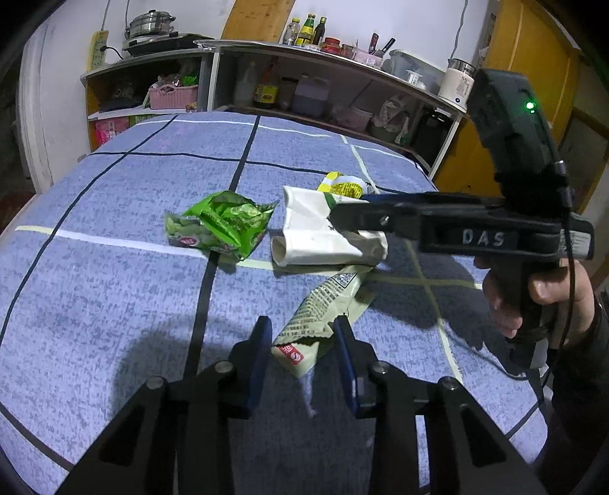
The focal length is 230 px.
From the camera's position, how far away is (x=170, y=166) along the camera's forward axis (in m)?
0.213

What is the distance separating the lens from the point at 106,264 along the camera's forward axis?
11.8cm

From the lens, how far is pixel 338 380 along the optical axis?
11.3cm

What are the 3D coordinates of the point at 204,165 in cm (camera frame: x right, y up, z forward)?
(-10.7, 10.7, 22.9)

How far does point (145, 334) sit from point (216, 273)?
0.058 m

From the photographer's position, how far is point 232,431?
0.082m

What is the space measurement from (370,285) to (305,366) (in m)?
0.079

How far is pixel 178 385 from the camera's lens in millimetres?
66

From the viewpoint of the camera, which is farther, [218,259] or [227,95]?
[227,95]

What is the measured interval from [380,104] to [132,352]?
1.361 m

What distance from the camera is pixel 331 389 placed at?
0.109m

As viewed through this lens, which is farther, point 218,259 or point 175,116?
point 175,116

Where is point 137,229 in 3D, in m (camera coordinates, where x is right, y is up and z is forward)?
(-0.124, 0.024, 0.146)

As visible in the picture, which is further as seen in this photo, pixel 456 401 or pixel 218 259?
pixel 218 259

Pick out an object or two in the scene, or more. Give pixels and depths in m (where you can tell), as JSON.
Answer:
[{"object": "pale green wrapper", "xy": [327, 301], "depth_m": 0.140}, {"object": "white paper bag", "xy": [316, 232], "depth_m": 0.145}, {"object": "crumpled bright green wrapper", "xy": [225, 225], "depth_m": 0.124}, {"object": "yellow wrapper", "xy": [343, 189], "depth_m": 0.212}, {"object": "blue checked tablecloth", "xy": [114, 305], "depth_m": 0.104}, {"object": "yellow door", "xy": [533, 76]}]

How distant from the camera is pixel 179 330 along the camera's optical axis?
10.9 cm

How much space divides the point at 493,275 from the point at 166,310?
20.5 cm

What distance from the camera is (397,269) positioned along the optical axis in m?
0.185
